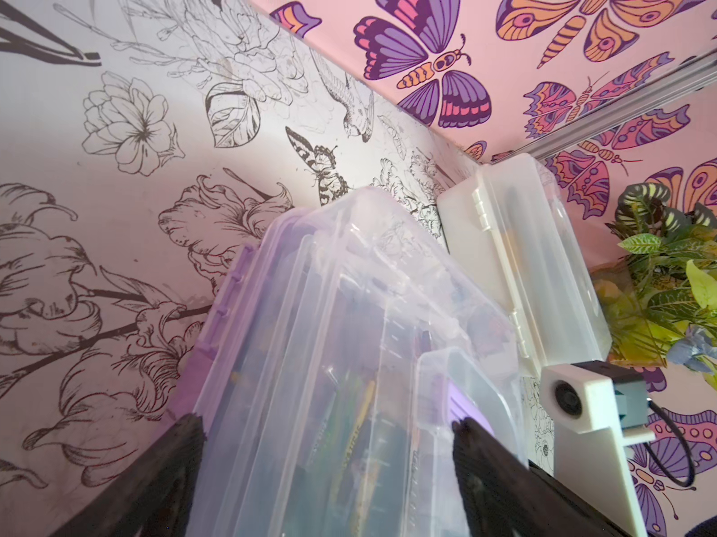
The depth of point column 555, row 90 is 55 cm.
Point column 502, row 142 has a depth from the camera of 66 cm.
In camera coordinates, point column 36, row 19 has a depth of 15 cm.
